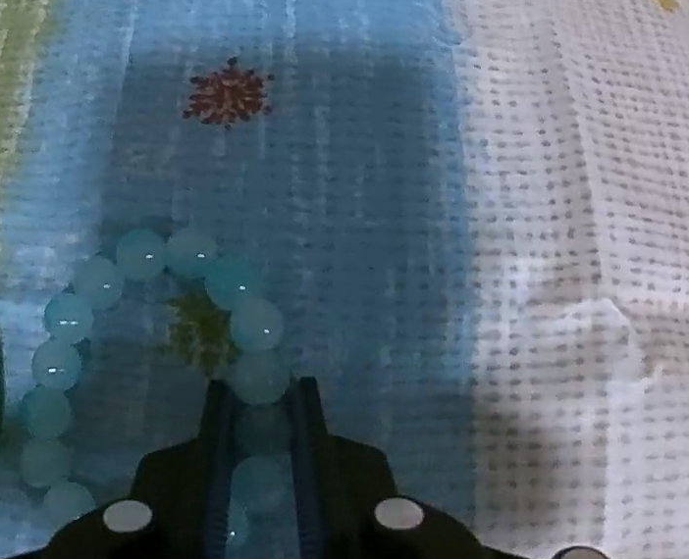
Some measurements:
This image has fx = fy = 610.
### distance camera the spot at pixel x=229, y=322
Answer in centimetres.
12.8cm.

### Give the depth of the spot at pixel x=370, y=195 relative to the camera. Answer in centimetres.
14.0cm.

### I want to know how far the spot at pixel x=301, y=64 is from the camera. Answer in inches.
6.0in.

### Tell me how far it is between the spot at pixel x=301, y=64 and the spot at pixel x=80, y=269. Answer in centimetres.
7.7cm.

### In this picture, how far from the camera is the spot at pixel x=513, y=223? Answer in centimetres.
14.0cm.

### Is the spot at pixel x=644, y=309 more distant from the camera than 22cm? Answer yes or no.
No.

